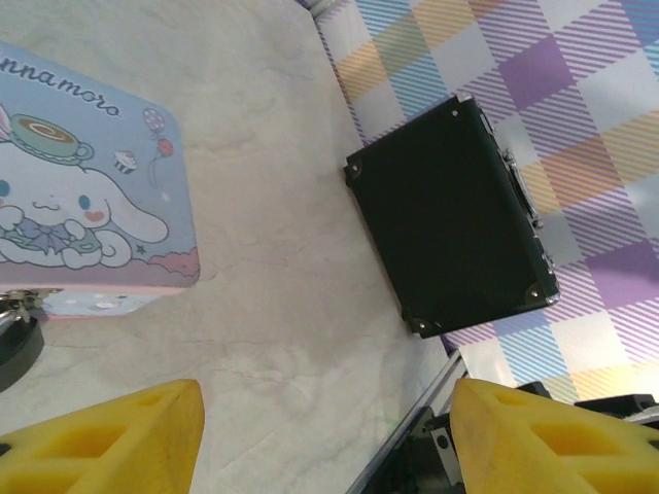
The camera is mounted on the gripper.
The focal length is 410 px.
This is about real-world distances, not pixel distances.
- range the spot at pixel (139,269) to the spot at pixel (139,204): 4.0 cm
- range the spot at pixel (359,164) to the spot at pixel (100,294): 44.8 cm
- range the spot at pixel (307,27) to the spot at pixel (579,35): 45.1 cm
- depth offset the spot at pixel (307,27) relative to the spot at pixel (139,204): 51.2 cm
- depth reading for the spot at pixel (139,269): 21.9 cm
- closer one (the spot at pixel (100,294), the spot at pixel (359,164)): The spot at pixel (100,294)
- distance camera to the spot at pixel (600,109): 61.4 cm
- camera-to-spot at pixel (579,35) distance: 61.7 cm
